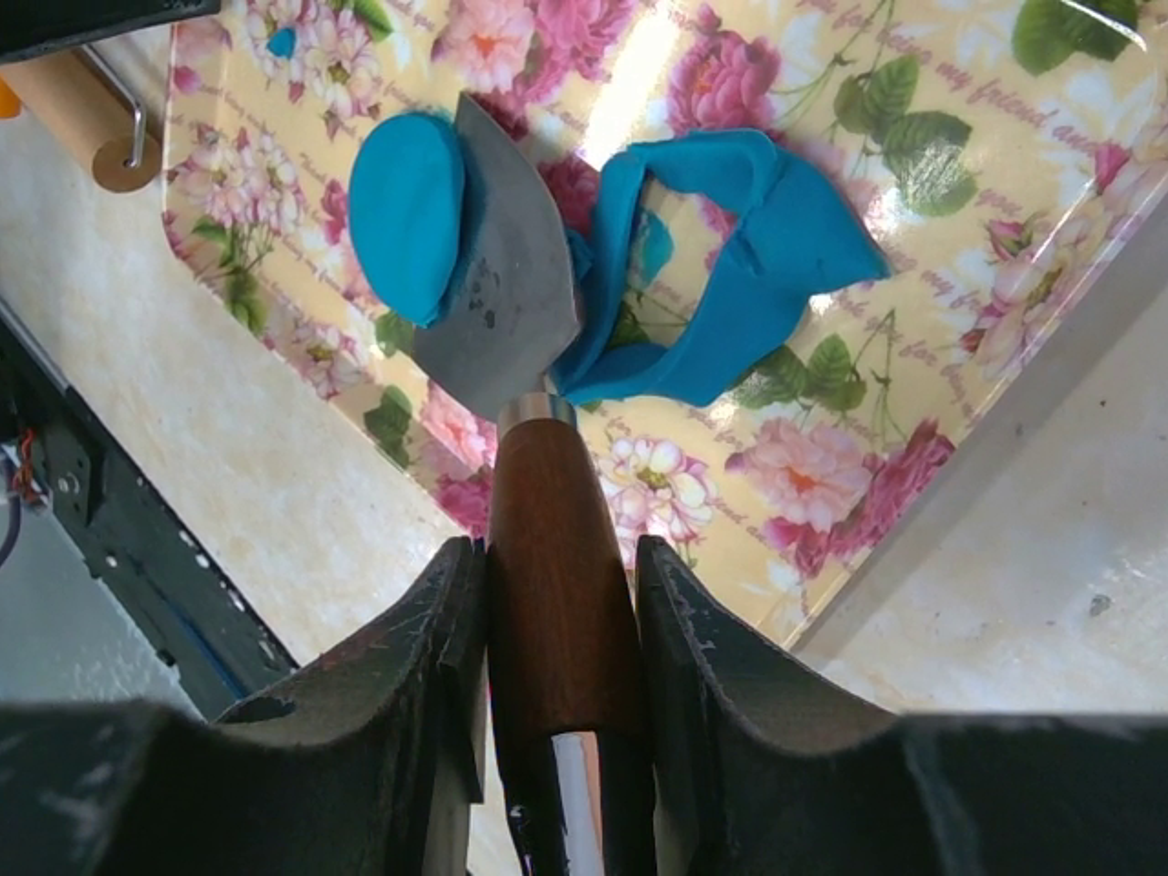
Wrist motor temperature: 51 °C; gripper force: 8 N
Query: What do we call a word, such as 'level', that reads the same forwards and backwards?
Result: It is called a palindrome.
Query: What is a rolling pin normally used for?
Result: A rolling pin is normally used to flatten dough into an even sheet.
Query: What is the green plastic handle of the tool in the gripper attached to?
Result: The handle is actually brown and looks like wood, and it is attached to a flat metal blade.
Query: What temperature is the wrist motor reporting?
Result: 51 °C
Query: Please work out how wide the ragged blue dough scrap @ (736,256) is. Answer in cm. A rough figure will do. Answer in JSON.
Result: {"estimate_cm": 8}
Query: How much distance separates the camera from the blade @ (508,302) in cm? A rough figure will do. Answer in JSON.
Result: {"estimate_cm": 23}
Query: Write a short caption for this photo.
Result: A gripper uses a flat-bladed tool to lift a piece of blue dough from a floral tray.
